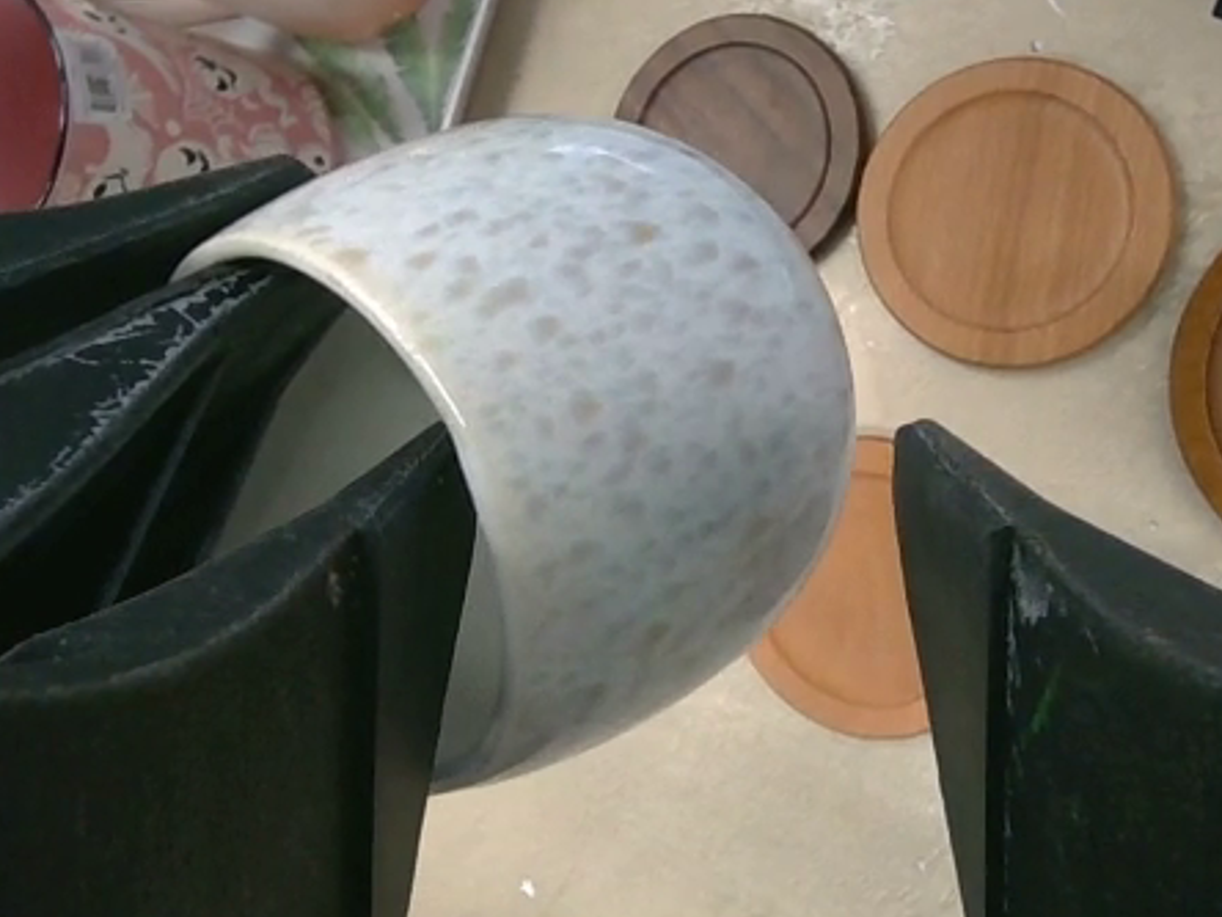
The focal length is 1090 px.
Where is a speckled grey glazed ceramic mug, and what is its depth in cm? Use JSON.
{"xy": [615, 329], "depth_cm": 13.1}
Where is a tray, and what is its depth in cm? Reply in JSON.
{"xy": [403, 86], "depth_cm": 41.0}
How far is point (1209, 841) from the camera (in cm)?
6.3
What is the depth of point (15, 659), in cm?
7.1
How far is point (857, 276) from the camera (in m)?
0.336
